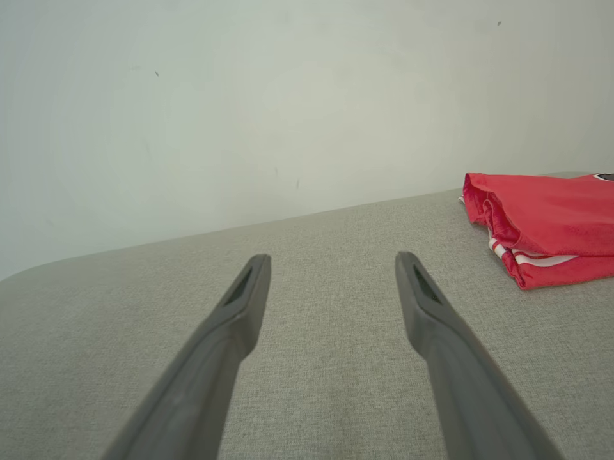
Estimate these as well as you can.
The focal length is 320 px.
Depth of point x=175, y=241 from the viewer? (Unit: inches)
Approx. 20.6 inches.
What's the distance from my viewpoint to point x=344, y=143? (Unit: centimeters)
Approx. 57.8 centimeters.
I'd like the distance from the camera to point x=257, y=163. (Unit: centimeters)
Approx. 62.2 centimeters.
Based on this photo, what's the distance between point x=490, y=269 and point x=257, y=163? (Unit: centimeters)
Approx. 47.0 centimeters.
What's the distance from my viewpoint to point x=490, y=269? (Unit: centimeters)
Approx. 26.7 centimeters.
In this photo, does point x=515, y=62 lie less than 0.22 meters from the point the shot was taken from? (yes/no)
No.
